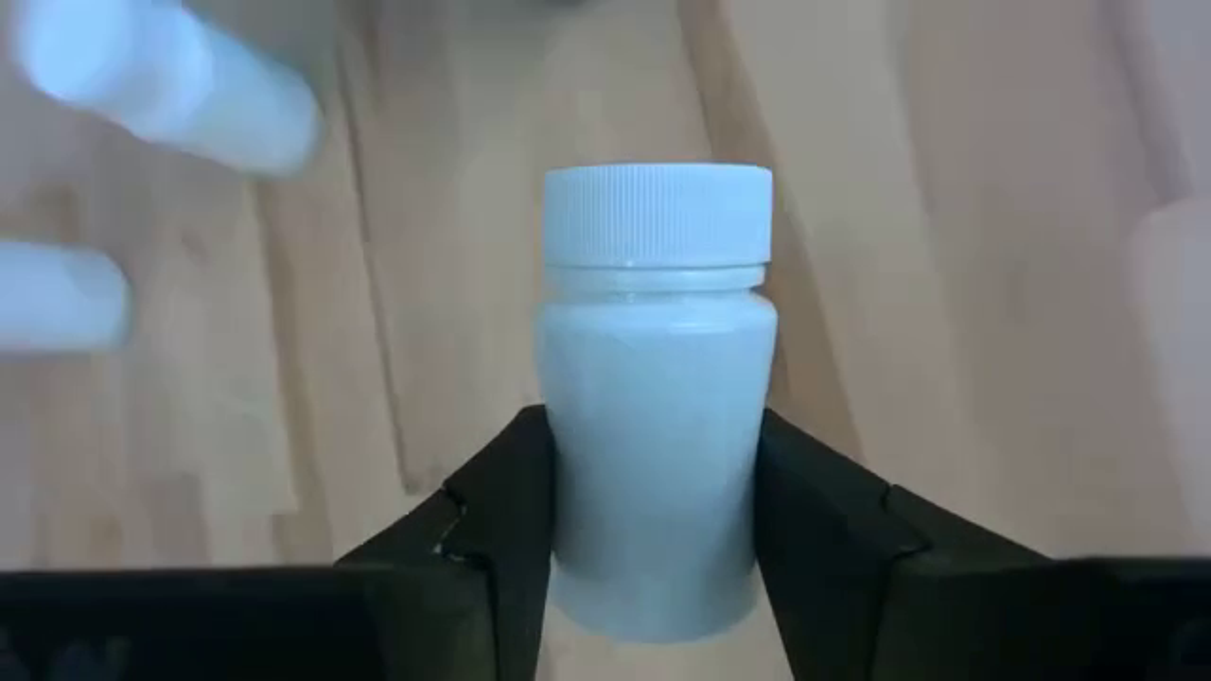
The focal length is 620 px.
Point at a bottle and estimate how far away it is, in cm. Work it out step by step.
Location: (659, 379)
Edges: (656, 165), (656, 640)
Size in the image = 640 - 165 = 475 px
Actual size ≈ 6.9 cm
Depth = focal length · actual size / size in the image = 620 · 6.9 / 475 = 9.0 cm
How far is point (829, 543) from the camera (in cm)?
7.3
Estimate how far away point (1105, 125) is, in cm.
15.6
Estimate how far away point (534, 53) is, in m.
0.20
